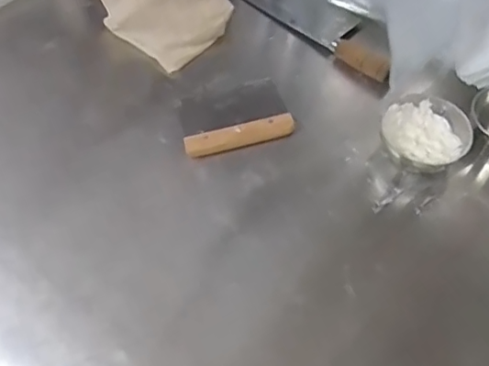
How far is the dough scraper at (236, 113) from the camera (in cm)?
75.7
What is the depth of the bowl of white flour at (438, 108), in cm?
70.5
